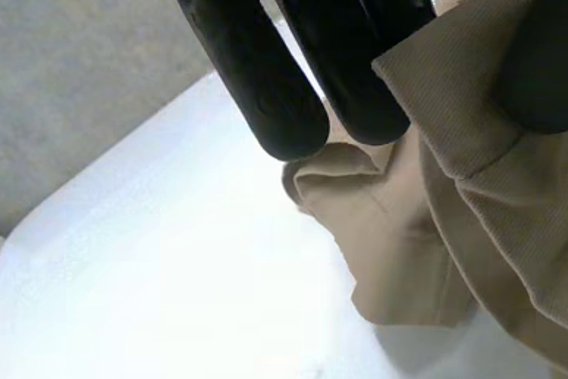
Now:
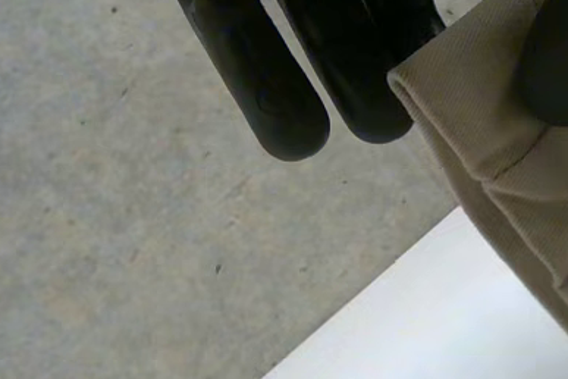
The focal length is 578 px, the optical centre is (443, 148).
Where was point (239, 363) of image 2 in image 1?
[199, 56]
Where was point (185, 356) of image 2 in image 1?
[160, 47]
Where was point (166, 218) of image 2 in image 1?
out of view
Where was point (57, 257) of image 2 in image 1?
out of view
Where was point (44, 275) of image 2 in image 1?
out of view
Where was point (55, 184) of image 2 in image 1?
out of view
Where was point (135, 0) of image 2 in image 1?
out of view
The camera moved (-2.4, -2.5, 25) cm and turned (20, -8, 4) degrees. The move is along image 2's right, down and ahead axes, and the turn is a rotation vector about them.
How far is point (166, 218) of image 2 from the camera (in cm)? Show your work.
In image 1: out of view, so can't triangulate
Depth ≈ 48.1 cm
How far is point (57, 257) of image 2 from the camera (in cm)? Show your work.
In image 1: out of view, so can't triangulate
Depth ≈ 45.6 cm
